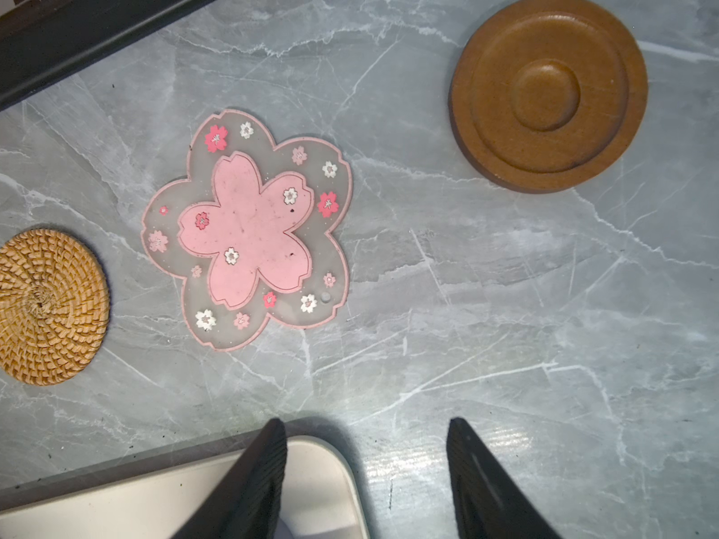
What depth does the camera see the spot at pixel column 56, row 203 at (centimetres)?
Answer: Approx. 23 cm.
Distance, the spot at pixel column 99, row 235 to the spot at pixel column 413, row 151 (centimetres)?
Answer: Approx. 23 cm.
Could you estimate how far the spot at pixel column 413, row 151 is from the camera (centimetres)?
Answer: Approx. 20 cm.
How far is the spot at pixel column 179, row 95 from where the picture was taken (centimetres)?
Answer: Approx. 22 cm.
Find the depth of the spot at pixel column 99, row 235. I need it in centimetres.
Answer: Approx. 23 cm.
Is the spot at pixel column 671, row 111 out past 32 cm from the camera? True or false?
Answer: False.
